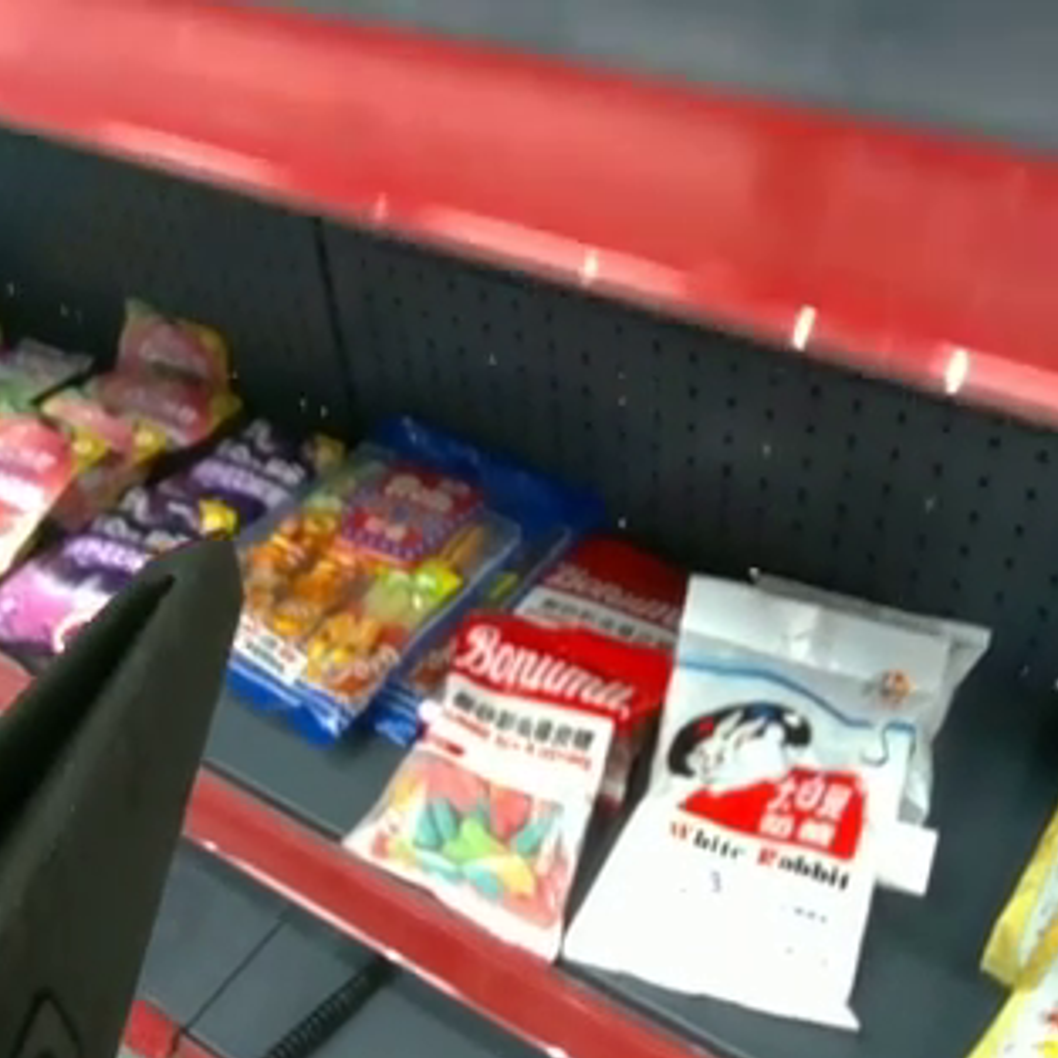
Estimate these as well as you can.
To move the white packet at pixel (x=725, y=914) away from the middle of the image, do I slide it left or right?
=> right
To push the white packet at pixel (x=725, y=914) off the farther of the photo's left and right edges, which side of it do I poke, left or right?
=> right
